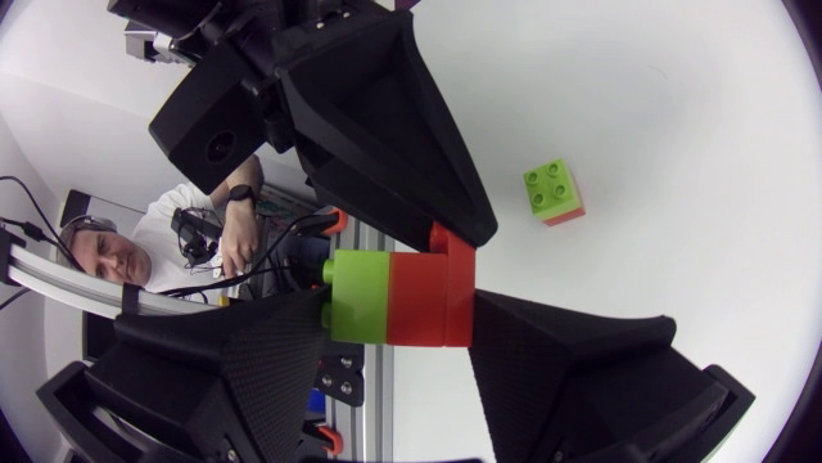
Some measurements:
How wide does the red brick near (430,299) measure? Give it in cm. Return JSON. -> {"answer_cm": 2.1}
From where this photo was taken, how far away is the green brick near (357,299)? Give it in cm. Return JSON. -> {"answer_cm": 10.7}
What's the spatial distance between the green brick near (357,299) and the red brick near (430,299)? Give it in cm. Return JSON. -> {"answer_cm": 2.8}
